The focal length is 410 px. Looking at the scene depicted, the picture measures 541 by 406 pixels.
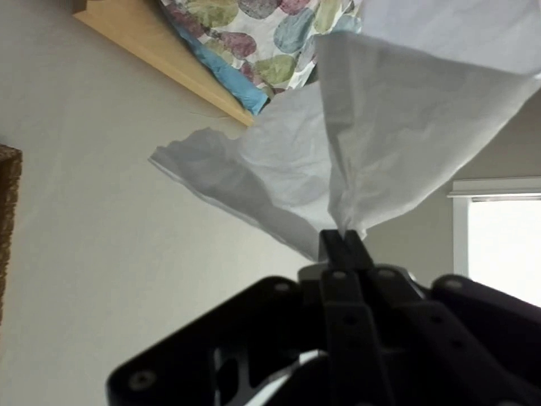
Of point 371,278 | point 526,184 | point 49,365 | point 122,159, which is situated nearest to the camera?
point 371,278

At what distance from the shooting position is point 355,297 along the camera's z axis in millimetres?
113

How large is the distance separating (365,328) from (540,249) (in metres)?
2.642

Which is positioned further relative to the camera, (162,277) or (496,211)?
(496,211)

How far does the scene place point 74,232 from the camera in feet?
3.494

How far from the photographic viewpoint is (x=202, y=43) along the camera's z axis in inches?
45.33

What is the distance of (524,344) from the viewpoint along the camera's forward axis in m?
0.103

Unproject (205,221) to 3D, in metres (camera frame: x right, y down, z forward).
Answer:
(-0.239, 0.068, 1.528)

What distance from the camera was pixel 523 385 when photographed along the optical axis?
75 millimetres

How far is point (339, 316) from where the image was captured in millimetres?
98

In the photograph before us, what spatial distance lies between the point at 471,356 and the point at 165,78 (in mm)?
1347

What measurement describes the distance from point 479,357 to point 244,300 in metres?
0.057

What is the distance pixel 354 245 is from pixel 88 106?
1101mm

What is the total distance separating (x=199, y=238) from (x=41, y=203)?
1.978ft

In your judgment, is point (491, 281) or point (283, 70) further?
point (491, 281)

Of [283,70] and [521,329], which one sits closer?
[521,329]

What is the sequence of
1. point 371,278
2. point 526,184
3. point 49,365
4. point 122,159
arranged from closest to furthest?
point 371,278
point 49,365
point 122,159
point 526,184

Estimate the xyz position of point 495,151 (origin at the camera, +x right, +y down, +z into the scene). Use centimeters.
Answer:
(131.6, -30.2, 243.8)

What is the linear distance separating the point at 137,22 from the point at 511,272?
2.281 metres

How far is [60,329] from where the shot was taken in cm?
103.3

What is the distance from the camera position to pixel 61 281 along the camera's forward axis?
103.5 cm

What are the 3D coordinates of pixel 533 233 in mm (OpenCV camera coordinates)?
(1460, 168, 2309)

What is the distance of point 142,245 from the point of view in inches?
49.95
